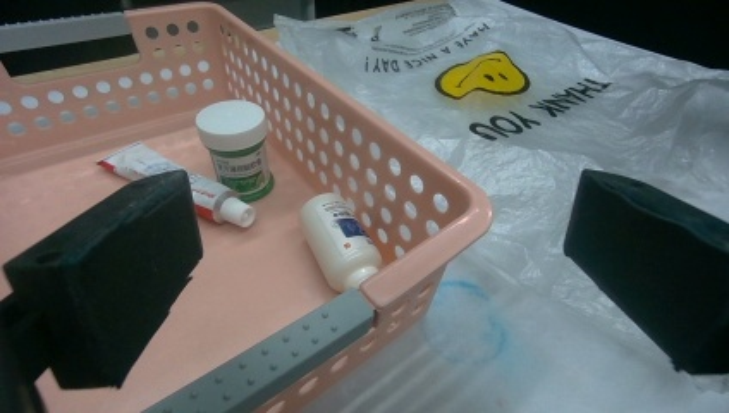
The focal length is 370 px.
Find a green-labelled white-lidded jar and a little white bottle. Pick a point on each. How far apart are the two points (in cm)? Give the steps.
Green-labelled white-lidded jar: at (234, 147), depth ~ 21.8 cm
Little white bottle: at (339, 240), depth ~ 19.1 cm
Gap across the image ~ 8.2 cm
Depth gap = 21.8 - 19.1 = 2.7 cm
Distance = sqrt(gap across the image**2 + depth gap**2) = sqrt(8.2**2 + 2.7**2) = 8.6 cm
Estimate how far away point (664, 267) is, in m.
0.064
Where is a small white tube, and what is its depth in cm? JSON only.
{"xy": [208, 198], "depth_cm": 22.2}
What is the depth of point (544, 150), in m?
0.308
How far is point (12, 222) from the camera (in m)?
0.227
